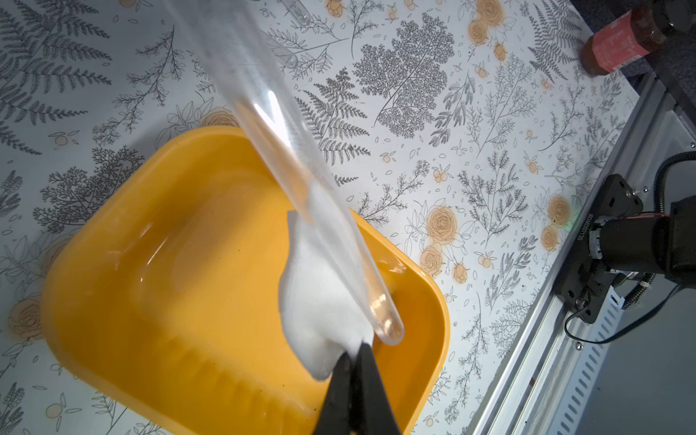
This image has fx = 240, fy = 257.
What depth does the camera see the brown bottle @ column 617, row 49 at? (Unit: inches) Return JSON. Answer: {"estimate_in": 12.6}
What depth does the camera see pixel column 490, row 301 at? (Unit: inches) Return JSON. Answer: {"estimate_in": 11.2}
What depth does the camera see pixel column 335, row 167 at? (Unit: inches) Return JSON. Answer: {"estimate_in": 9.8}
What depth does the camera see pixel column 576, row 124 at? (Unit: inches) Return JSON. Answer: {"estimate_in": 13.7}
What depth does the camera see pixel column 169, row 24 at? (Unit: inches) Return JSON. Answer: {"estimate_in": 8.6}
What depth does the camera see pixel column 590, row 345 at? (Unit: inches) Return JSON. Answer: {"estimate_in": 12.5}
